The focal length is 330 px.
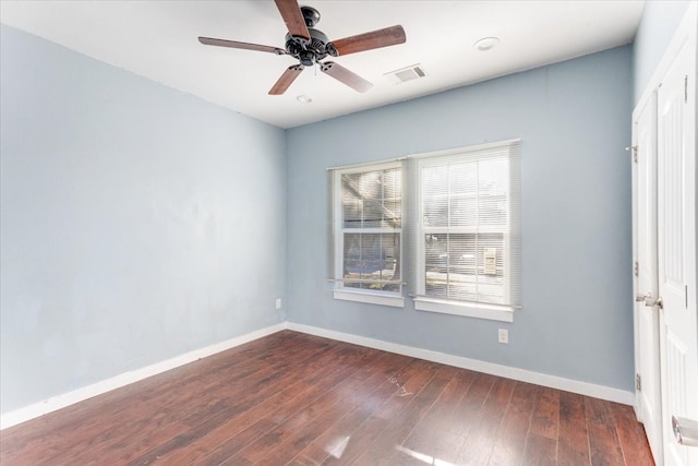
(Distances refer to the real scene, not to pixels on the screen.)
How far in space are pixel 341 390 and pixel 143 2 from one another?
3053 mm

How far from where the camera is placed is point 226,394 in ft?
8.80

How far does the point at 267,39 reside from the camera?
2.41 meters

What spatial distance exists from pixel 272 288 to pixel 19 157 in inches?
105

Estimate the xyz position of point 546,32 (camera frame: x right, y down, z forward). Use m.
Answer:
(1.39, -1.41, 2.32)

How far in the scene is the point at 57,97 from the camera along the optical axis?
247 centimetres

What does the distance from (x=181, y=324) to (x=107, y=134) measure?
6.08 ft

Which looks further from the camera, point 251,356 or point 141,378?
point 251,356

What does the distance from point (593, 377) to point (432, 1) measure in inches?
117

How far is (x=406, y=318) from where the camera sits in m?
3.51

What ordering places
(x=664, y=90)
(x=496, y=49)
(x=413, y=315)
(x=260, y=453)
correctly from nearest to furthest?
(x=664, y=90)
(x=260, y=453)
(x=496, y=49)
(x=413, y=315)

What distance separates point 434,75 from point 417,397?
2739mm

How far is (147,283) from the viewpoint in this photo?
9.95 feet

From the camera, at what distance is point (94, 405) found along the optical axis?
2.51 m

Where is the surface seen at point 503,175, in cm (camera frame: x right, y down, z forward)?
(140, -52, 298)

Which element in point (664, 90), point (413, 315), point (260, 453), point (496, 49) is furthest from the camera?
point (413, 315)

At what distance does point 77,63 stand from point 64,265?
157 cm

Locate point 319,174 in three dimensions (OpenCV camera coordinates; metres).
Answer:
(-0.38, -0.75, 4.21)

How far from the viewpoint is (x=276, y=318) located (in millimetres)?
4324

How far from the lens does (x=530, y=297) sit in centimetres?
283

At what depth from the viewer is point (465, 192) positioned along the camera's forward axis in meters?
3.17

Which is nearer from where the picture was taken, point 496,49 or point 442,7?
point 442,7

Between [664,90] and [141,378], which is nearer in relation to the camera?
[664,90]
